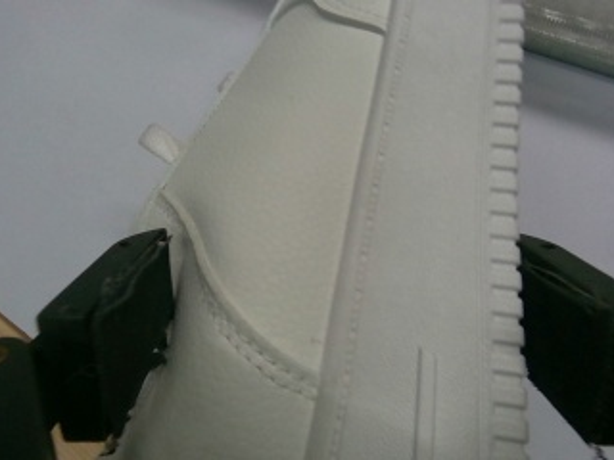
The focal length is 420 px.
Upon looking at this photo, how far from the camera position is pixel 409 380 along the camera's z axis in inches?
2.91

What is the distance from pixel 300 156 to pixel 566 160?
0.156 m

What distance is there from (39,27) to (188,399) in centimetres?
28.6

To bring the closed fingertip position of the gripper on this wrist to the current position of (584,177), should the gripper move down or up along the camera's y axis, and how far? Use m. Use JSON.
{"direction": "up", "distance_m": 0.032}

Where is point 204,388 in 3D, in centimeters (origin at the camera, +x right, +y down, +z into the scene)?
(-2.1, 3.2, 8.4)

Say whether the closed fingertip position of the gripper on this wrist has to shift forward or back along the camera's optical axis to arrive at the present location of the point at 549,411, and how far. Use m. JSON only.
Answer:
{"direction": "forward", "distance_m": 0.031}

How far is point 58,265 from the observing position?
7.21 inches

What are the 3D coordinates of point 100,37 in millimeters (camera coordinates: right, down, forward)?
(-129, -121, 255)

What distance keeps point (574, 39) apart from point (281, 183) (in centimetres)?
21.9

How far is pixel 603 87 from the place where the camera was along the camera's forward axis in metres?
0.218

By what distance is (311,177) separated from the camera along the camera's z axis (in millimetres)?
98

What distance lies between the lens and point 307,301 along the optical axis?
86mm

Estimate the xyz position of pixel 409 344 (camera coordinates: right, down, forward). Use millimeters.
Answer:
(19, 21, 77)

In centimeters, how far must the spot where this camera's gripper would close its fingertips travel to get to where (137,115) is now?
16.3

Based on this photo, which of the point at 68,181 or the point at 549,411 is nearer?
the point at 549,411

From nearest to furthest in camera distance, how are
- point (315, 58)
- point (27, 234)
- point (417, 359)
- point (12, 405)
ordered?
point (12, 405) < point (417, 359) < point (315, 58) < point (27, 234)

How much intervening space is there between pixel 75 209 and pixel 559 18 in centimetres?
27.9

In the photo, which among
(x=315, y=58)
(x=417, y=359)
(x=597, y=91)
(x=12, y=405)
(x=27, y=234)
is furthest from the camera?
(x=597, y=91)

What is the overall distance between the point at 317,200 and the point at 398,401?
0.045m

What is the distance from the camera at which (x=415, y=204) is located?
0.288 feet

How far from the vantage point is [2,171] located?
0.210 metres

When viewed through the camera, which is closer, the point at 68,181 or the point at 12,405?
the point at 12,405

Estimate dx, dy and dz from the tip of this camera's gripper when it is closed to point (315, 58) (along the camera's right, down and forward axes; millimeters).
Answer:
(-3, -58, 8)

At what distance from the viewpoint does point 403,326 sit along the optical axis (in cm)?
7.8

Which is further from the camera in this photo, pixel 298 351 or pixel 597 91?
pixel 597 91

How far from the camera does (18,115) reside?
0.746ft

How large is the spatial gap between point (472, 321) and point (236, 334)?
4.6 centimetres
